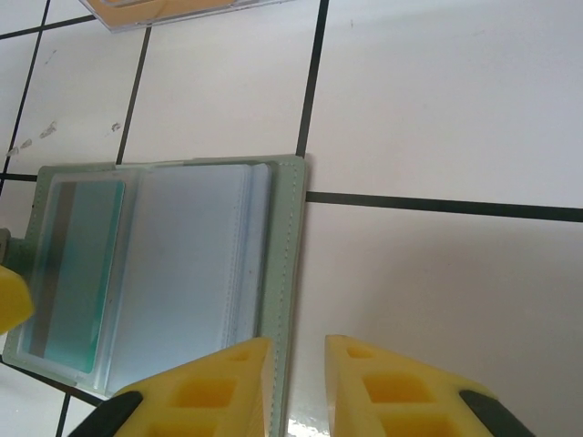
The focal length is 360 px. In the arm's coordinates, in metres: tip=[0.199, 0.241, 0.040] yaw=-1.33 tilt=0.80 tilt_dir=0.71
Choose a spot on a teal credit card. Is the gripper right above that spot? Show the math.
Teal credit card: at (77, 273)
Going straight down, the gripper lands at: (337, 343)
Error right in the picture ≈ -0.123 m
Error up in the picture ≈ 0.028 m
Picture right, in the arm's axes = (cos(yaw), sin(yaw)) = (cos(-1.33), sin(-1.33)) = (0.238, -0.971)
Picture up, in the arm's axes = (-sin(yaw), cos(yaw)) = (0.971, 0.238)
Move = error right × picture right + error up × picture up = -0.123 × (0.238, -0.971) + 0.028 × (0.971, 0.238) = (-0.002, 0.126) m
Goal = tip + move = (0.199, 0.241) + (-0.002, 0.126) = (0.197, 0.367) m
Length of the move = √((-0.002)² + 0.126²) = 0.126 m
Lined up (within 0.02 m)? 0.126 ≥ 0.02, so no
